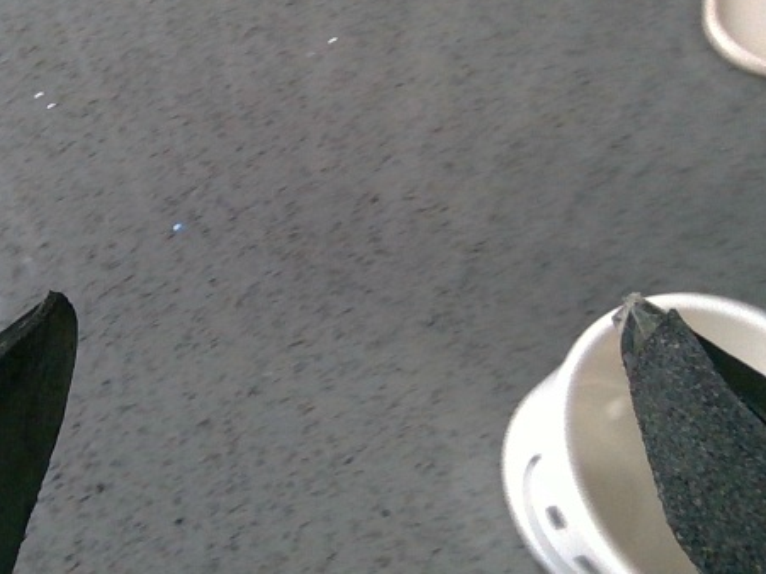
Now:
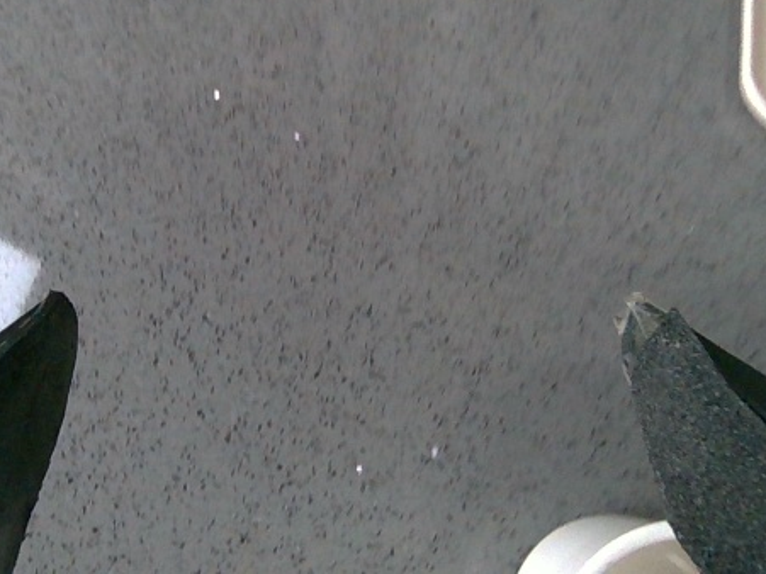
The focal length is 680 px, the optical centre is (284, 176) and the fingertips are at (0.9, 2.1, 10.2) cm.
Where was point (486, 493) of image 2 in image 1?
[484, 352]
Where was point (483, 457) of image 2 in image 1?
[481, 322]
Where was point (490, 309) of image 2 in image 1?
[486, 200]
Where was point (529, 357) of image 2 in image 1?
[522, 239]
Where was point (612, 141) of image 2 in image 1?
[594, 68]
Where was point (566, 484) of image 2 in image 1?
[558, 346]
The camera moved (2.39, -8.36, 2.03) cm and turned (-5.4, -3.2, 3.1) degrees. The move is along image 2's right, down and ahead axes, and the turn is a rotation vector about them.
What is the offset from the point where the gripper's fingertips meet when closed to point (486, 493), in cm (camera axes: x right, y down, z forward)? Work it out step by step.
Same point in image 1: (484, 352)
Lens distortion: small
Corrected for the turn = (484, 352) rotated by (5.4, 3.2, -3.1) degrees = (529, 276)
Parallax in y = 276 - 493 = -217 px
Pixels from centre = 276 - 176 = 100 px
Depth = (focal length × move down - pixels from centre × move ahead) / parallax = (680 × (-8.36) - 100 × 2.03) / (-217) = (-5684.8 - 203) / (-217) = -5887.8 / (-217) = 27.1 cm
Right of the camera ≈ 8.1 cm
Down from the camera ≈ 12.8 cm
Offset = (right, down, depth) - fingertips = (8.1, 12.8, 27.1) - (0.9, 2.1, 10.2) = (7.2, 10.7, 16.9) cm
Between the fingers? no
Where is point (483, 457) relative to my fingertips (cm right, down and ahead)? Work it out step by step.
Same point in image 1: (481, 322)
Lens distortion: small
Corrected for the turn = (481, 322) rotated by (5.4, 3.2, -3.1) degrees = (526, 246)
Parallax in y = 246 - 457 = -211 px
Pixels from centre = 246 - 176 = 70 px
Depth = (focal length × move down - pixels from centre × move ahead) / parallax = (680 × (-8.36) - 70 × 2.03) / (-211) = (-5684.8 - 142.1) / (-211) = -5826.9 / (-211) = 27.6 cm
Right of the camera = (x - centre x) × depth / focal length = (483 - 284) × 27.6 / 680 = 8.1 cm
Down from the camera = (y - centre y) × depth / focal length = (457 - 176) × 27.6 / 680 = 11.4 cm
Offset = (right, down, depth) - fingertips = (8.1, 11.4, 27.6) - (0.9, 2.1, 10.2) = (7.2, 9.3, 17.4) cm
Between the fingers? no
